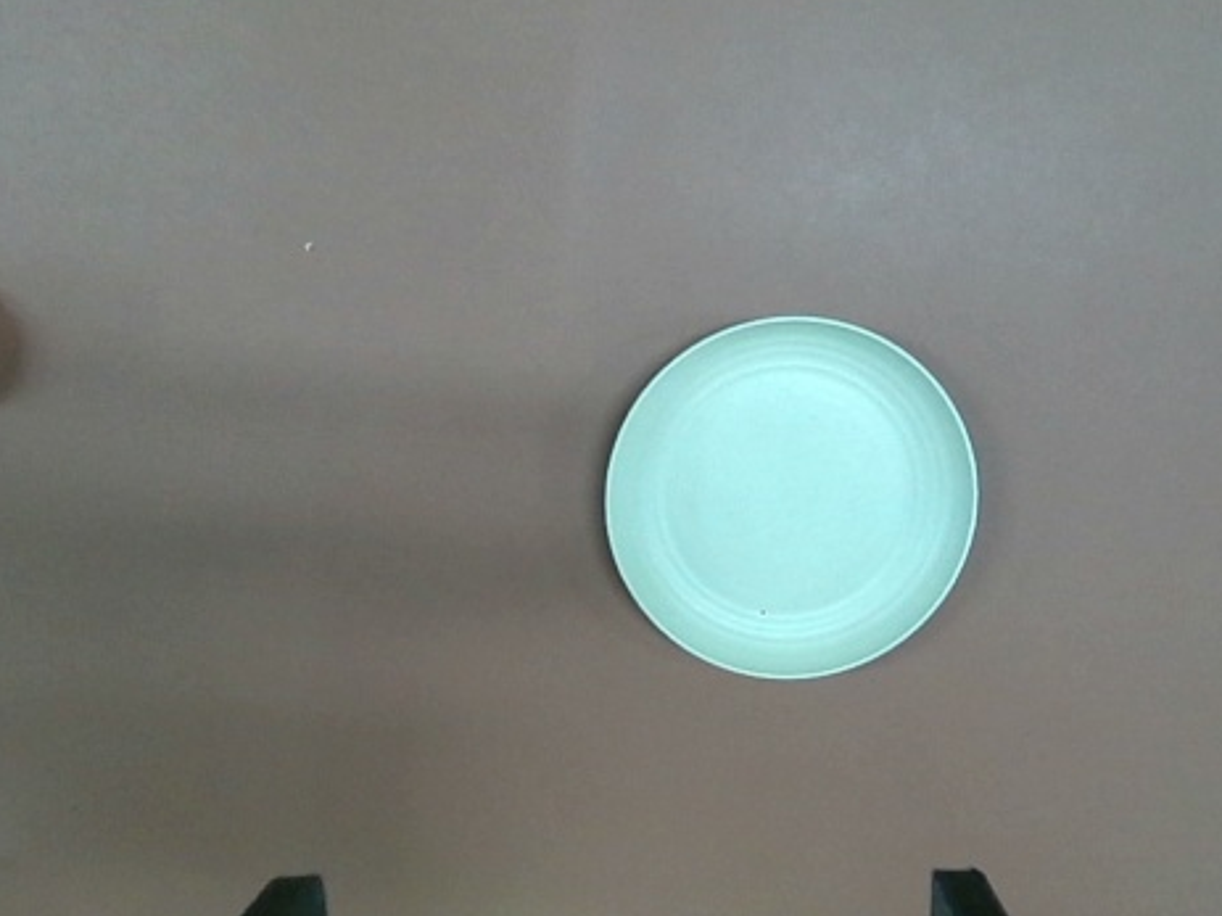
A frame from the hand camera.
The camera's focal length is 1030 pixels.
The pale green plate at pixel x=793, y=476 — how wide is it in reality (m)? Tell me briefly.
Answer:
Something like 0.225 m.
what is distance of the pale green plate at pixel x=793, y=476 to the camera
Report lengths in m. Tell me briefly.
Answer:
Somewhere near 0.636 m.
